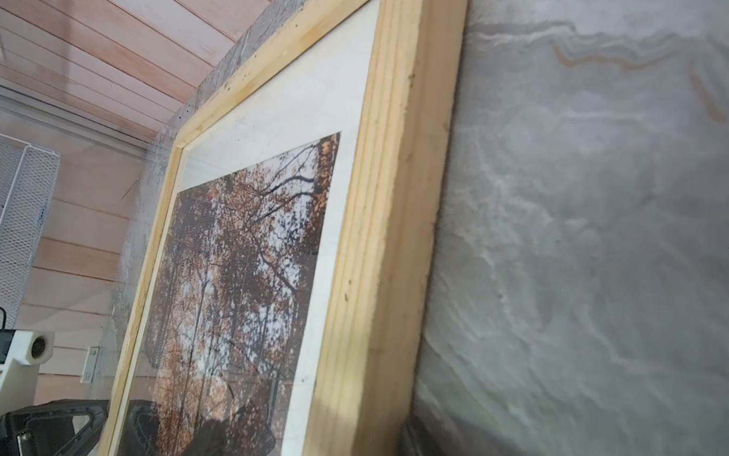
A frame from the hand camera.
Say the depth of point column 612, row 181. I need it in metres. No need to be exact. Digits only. 0.08
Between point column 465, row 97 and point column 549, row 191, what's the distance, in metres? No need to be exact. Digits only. 0.04
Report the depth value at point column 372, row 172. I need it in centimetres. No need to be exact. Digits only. 11
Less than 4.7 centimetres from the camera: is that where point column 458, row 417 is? No
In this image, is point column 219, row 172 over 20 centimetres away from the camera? Yes
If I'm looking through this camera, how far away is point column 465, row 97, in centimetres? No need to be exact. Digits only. 12
